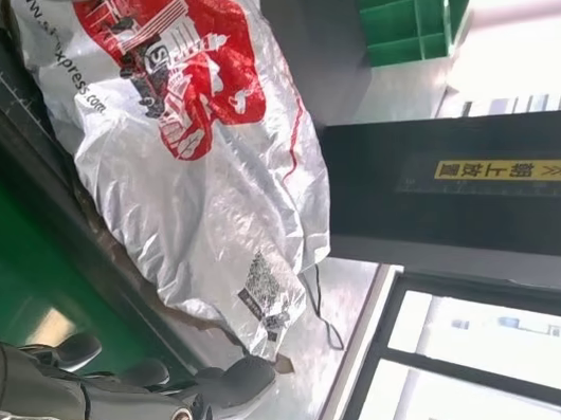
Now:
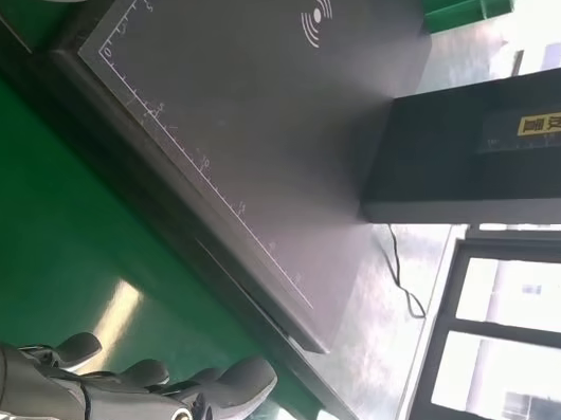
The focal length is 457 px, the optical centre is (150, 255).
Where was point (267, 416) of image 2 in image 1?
out of view
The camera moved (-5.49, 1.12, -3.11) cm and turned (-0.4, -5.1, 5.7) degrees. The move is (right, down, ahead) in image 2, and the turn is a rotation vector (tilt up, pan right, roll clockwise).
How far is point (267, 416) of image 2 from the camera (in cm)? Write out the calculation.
Same point in image 1: out of view, so can't triangulate
Estimated depth ≈ 54.7 cm
